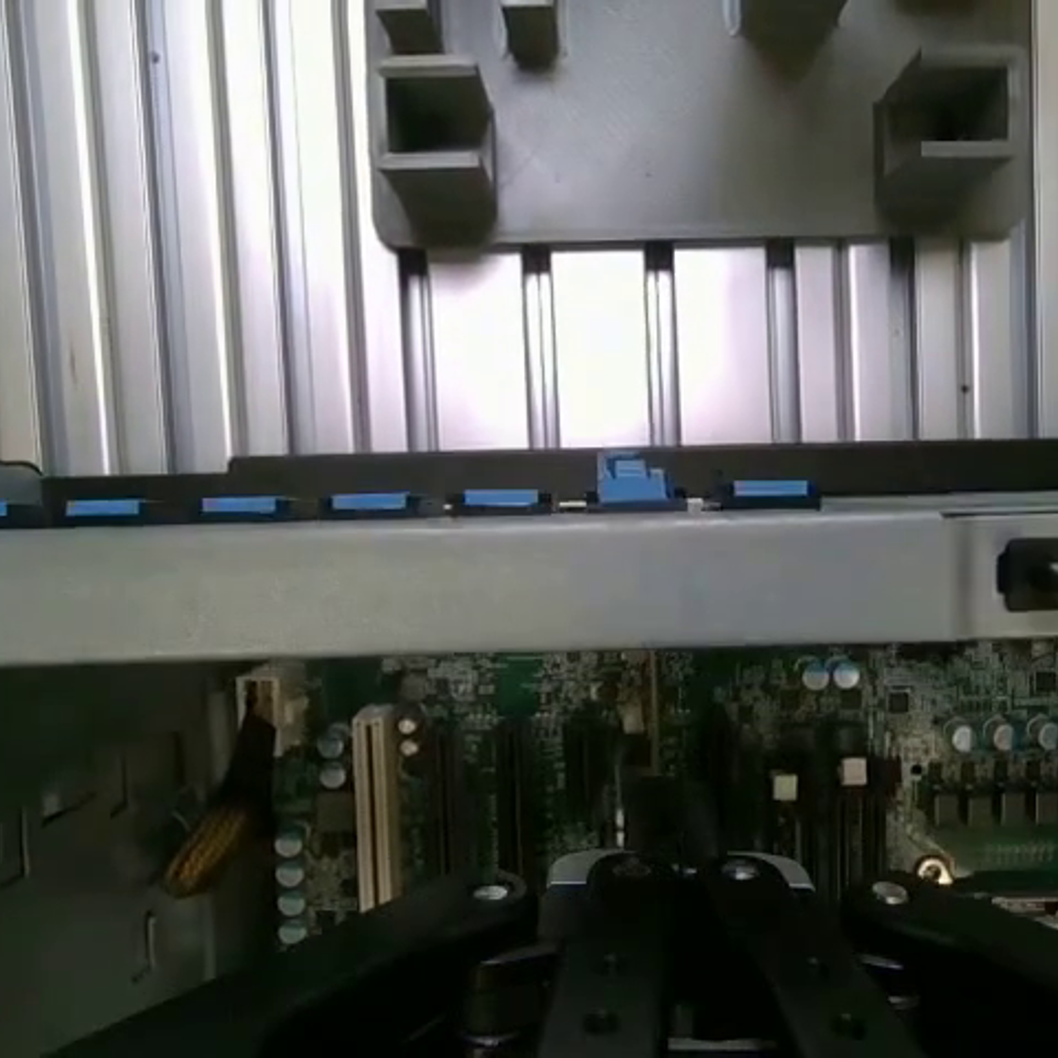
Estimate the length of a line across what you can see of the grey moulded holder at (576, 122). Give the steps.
Physical size ≈ 17.7 cm
Opposite edges: (375, 124), (1028, 124)
Size in pixels = 1028 − 375 = 653 px
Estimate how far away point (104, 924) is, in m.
0.19
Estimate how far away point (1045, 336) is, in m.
0.28
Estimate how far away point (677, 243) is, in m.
0.28
